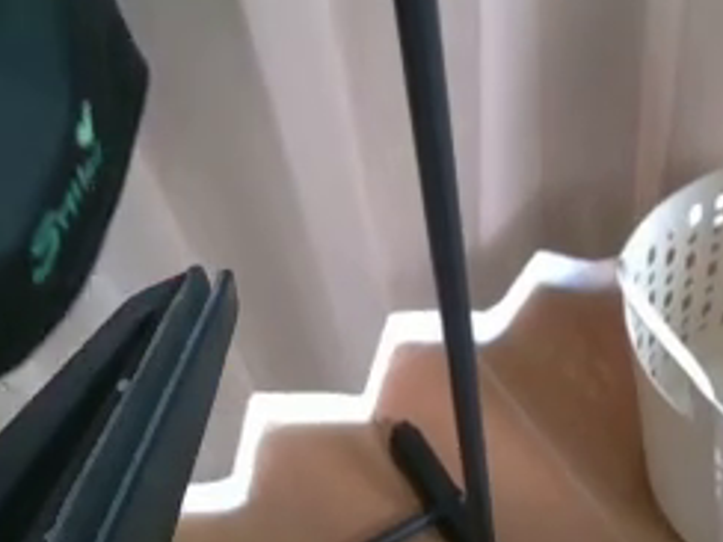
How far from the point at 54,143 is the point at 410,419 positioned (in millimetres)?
710

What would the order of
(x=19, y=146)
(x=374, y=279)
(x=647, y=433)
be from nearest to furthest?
(x=19, y=146), (x=647, y=433), (x=374, y=279)

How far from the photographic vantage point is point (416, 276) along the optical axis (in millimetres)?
1153

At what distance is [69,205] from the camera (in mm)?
560

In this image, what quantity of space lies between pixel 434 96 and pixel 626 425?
0.702m

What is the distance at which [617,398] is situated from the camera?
1.152 meters

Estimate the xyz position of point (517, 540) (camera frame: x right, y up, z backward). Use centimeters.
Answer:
(17.1, -29.6, -105.2)

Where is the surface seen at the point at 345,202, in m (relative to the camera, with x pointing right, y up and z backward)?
(-0.013, 0.068, -0.987)

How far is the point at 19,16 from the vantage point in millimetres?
515

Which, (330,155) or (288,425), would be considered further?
(288,425)

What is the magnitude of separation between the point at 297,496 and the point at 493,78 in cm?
51.8

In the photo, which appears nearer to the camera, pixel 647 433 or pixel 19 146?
pixel 19 146

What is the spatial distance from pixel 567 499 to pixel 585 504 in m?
0.021

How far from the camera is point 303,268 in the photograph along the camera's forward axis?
0.989 m

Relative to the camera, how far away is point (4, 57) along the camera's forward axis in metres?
0.509

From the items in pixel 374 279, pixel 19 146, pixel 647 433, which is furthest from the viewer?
pixel 374 279

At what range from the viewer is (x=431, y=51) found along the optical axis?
52.2 cm

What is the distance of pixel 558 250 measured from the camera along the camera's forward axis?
1226 mm

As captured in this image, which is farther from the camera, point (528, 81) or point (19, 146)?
point (528, 81)

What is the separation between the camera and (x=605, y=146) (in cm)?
111.7

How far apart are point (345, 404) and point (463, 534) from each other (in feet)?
0.773

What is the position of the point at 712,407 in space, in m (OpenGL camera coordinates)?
(0.269, -0.104, -0.719)

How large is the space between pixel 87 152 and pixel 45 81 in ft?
0.156
